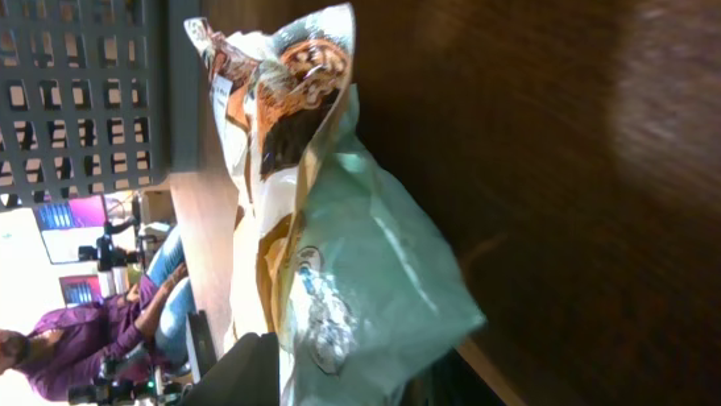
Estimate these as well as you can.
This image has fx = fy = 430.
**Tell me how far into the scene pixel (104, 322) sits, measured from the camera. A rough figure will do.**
~64 in

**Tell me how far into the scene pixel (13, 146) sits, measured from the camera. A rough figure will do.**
~14 in

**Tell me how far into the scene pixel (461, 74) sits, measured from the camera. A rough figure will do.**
~4 in

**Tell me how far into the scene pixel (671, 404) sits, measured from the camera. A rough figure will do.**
~3 in

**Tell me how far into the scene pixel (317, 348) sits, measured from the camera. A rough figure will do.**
~3 in

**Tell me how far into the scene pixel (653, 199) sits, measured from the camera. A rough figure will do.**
~3 in

